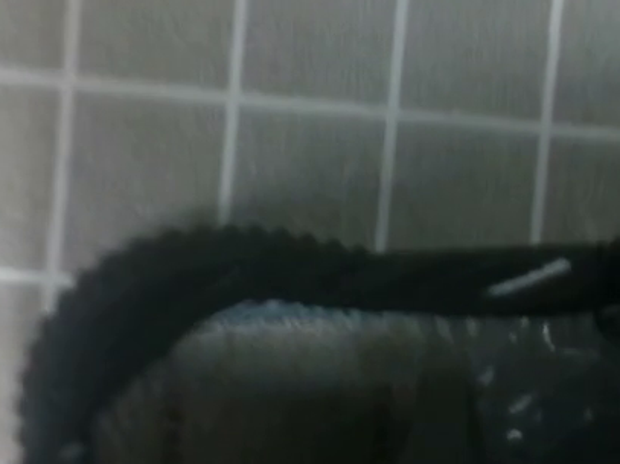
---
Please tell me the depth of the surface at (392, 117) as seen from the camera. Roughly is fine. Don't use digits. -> twenty-three centimetres
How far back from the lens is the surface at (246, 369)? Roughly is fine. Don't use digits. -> twenty-two centimetres
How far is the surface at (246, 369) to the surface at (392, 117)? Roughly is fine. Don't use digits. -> seven centimetres
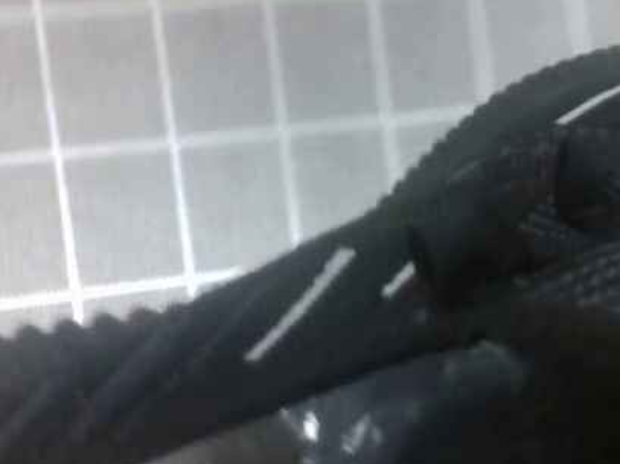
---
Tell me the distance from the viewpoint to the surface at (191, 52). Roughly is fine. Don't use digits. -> thirty-three centimetres
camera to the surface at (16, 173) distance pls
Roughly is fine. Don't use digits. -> thirty-two centimetres
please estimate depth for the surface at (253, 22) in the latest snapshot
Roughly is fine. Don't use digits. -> thirty-three centimetres
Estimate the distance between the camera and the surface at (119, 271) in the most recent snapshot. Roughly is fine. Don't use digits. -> thirty-two centimetres
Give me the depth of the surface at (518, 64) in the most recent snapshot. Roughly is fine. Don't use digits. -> thirty-five centimetres
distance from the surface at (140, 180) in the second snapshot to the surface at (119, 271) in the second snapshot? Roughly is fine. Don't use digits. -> three centimetres
